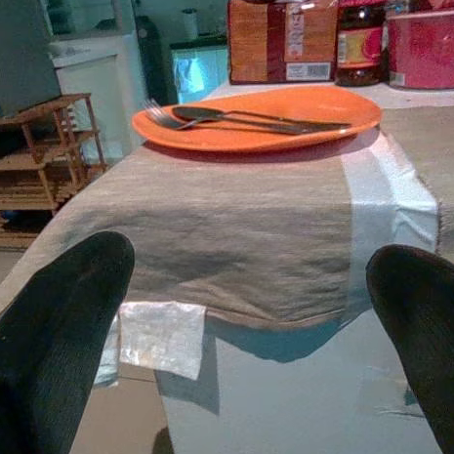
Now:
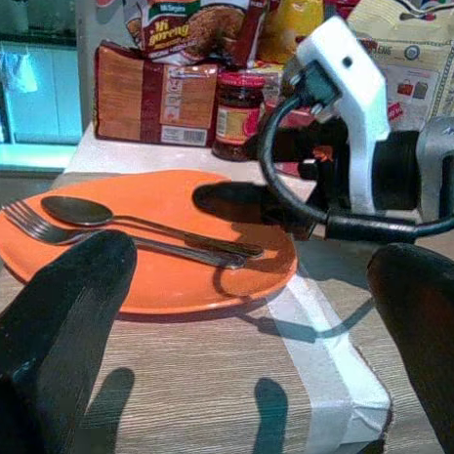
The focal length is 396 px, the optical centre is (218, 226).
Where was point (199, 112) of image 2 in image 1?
[322, 45]
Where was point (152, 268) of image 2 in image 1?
[244, 136]
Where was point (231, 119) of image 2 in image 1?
[350, 42]
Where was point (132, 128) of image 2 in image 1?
[260, 70]
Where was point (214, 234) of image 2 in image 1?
[307, 118]
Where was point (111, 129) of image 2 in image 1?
[242, 73]
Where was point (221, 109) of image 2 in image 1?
[340, 35]
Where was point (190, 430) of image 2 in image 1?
[242, 213]
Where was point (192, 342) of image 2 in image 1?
[262, 171]
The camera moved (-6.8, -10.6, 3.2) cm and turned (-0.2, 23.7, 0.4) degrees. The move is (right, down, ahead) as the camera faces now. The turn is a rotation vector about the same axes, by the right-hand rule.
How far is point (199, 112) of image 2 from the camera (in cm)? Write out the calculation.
In image 1: (322, 45)
Lens distortion: small
With the camera's turn undone = (322, 45) rotated by (0.2, -23.7, -0.4) degrees = (154, 47)
Disparity in y = 47 − 112 = -65 px
Pixels from centre = 47 − 226 = -179 px
Depth = (focal length × move down − pixels from centre × move ahead) ÷ disparity = (396 × (-10.6) − (-179) × 3.2) ÷ (-65) = (-4197.6 − (-572.8)) ÷ (-65) = -3624.8 ÷ (-65) = 55.8 cm
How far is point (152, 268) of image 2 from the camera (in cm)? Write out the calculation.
In image 1: (244, 136)
Lens distortion: small
With the camera's turn undone = (244, 136) rotated by (0.2, -23.7, -0.4) degrees = (74, 129)
Disparity in y = 129 − 268 = -139 px
Pixels from centre = 129 − 226 = -97 px
Depth = (focal length × move down − pixels from centre × move ahead) ÷ disparity = (396 × (-10.6) − (-97) × 3.2) ÷ (-139) = (-4197.6 − (-310.4)) ÷ (-139) = -3887.2 ÷ (-139) = 28.0 cm
